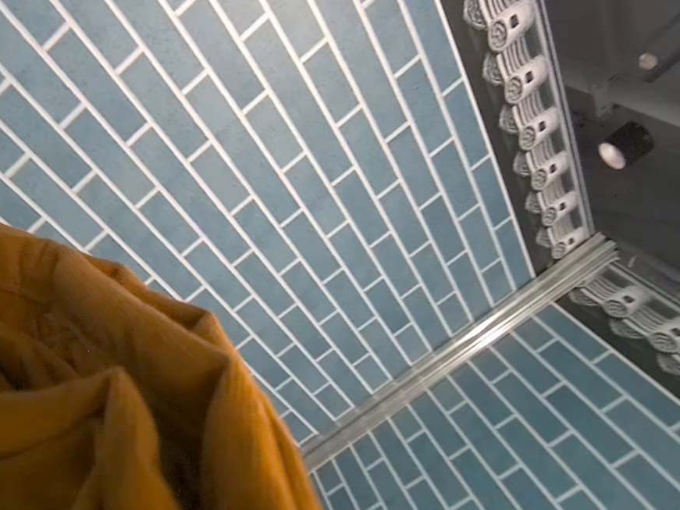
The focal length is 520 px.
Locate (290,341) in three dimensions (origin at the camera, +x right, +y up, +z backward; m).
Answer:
(-0.086, -0.133, -0.849)

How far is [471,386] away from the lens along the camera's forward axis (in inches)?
37.80

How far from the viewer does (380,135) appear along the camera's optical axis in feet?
2.355

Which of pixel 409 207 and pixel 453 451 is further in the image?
pixel 453 451

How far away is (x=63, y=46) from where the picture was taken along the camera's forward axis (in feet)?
1.587

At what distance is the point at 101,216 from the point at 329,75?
12.33 inches

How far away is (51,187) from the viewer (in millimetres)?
545

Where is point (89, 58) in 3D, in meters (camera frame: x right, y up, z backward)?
(-0.258, 0.190, -0.501)

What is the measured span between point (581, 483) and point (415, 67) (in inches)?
22.42

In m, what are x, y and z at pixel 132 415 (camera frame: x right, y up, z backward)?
(-0.028, -0.020, -0.065)

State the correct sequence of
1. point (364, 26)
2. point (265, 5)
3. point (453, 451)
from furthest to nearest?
point (453, 451) > point (364, 26) > point (265, 5)

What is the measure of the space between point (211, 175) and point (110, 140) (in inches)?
5.15

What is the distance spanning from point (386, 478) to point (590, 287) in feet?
1.458

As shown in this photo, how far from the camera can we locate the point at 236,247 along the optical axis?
706 mm

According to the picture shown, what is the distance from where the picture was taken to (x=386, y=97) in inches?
27.19

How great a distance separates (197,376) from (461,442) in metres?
0.900

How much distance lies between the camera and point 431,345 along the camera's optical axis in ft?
3.300

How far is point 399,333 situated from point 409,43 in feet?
1.502

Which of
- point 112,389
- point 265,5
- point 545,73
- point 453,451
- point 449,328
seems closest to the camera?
point 112,389

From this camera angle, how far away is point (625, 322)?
3.067 ft

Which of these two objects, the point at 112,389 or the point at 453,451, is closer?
the point at 112,389

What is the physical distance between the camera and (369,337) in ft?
3.035

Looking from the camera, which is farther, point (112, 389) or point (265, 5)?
point (265, 5)
